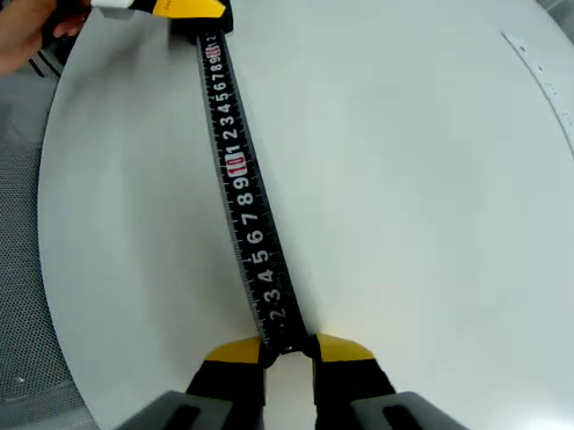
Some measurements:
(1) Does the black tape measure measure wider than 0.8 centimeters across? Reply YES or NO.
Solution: YES.
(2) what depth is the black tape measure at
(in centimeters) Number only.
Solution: 11.1
